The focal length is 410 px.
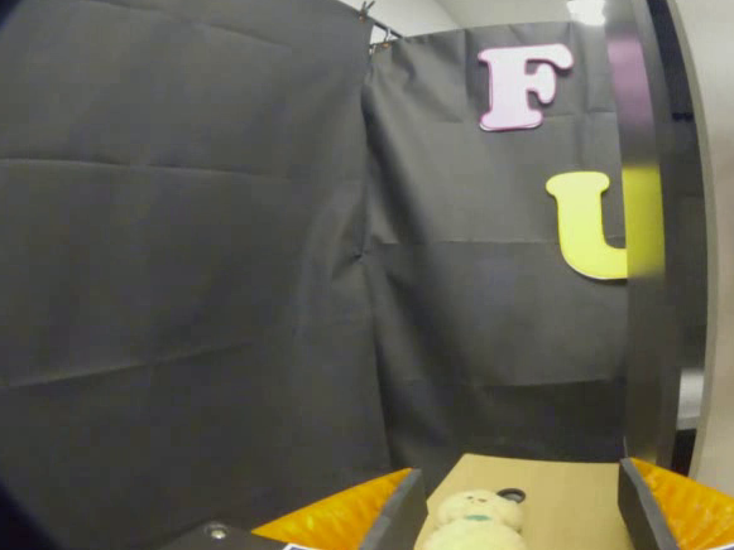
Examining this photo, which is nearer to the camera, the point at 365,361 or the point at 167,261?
the point at 167,261

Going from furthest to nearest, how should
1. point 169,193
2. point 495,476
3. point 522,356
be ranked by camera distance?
point 522,356 → point 169,193 → point 495,476

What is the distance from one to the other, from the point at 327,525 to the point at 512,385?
3.377 feet

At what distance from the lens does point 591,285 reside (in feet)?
2.945

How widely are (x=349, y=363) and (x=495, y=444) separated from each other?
1.649 ft

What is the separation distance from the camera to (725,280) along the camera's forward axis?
0.670 feet

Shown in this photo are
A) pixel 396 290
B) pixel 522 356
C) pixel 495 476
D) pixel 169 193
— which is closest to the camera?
pixel 495 476

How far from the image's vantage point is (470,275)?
1.062 metres

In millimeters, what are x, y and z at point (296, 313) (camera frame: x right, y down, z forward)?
(-194, 114, 1071)

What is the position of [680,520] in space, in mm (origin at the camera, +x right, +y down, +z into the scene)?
(76, 82, 67)

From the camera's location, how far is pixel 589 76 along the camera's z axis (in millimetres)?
958

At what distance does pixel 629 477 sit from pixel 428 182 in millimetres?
1118

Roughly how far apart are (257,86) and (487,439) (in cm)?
130.2

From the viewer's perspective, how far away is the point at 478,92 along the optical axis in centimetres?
113.2

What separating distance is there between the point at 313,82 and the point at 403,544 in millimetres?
1285

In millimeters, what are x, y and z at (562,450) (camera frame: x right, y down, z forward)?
(509, 585, 951)

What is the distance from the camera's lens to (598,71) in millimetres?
946

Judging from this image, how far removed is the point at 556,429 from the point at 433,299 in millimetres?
545

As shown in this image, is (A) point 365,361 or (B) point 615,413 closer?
(B) point 615,413

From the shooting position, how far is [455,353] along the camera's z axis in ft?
3.576

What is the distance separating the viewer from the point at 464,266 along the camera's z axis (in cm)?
107.0

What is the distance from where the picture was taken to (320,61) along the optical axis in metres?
1.144

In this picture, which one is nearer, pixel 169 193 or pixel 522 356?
pixel 169 193
